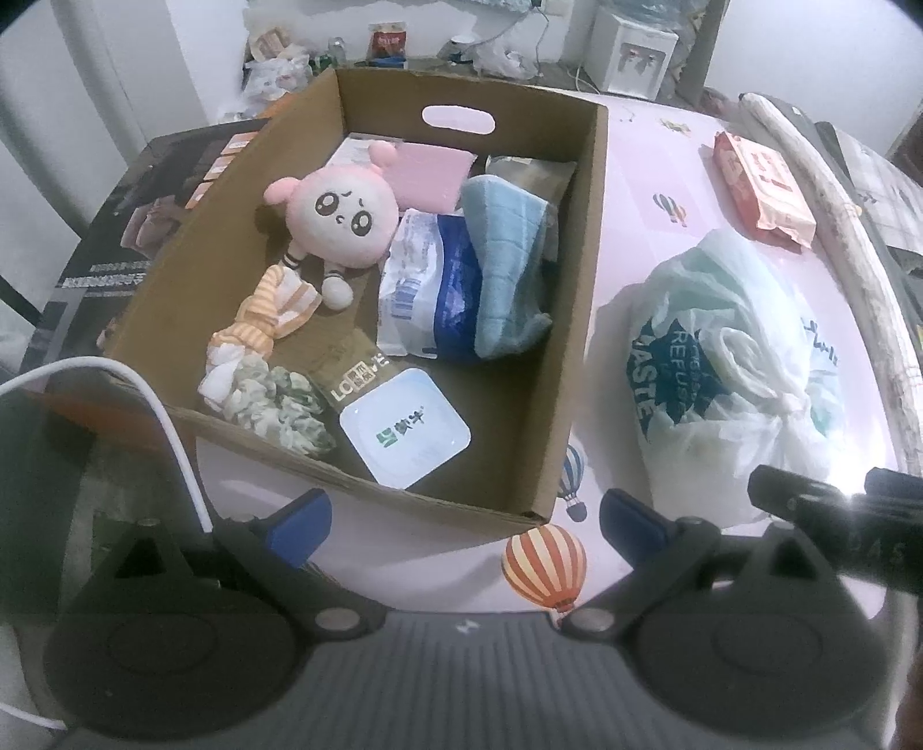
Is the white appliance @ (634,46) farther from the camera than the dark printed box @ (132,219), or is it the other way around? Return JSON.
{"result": "white appliance"}

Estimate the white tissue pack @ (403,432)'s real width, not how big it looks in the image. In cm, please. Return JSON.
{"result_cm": 6.3}

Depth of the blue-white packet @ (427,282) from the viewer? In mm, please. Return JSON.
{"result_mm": 309}

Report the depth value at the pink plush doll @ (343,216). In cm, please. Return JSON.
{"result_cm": 30.8}

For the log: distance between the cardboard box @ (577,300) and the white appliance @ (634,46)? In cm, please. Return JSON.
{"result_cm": 166.9}

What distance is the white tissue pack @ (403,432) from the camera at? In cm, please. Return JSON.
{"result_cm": 25.3}

